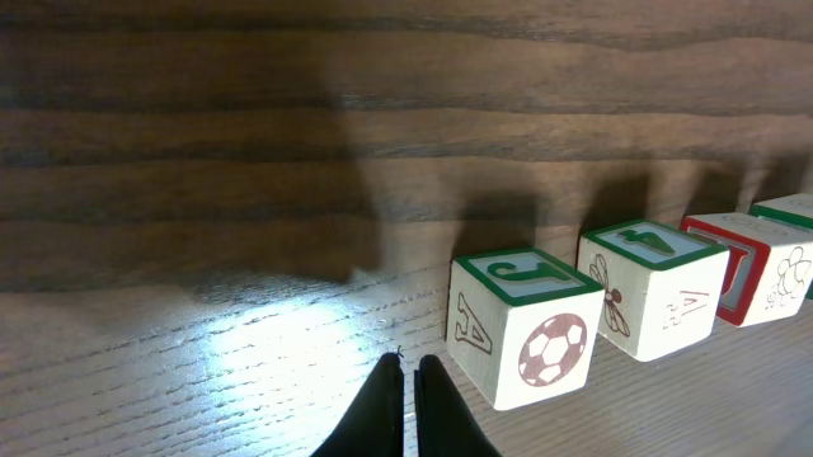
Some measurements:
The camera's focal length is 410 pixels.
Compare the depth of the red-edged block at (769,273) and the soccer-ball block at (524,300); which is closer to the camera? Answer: That would be the soccer-ball block.
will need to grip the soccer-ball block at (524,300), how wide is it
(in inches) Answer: Around 1.6 inches, I'd say.
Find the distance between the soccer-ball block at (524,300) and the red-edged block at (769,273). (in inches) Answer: Somewhere around 3.6 inches.
